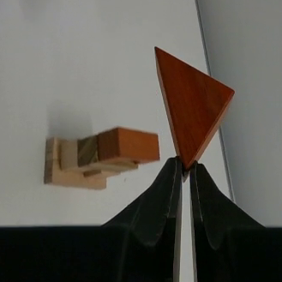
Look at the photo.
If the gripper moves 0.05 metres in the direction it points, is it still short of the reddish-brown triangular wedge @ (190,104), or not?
No

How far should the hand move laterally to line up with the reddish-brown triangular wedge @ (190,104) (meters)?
0.003 metres to the right

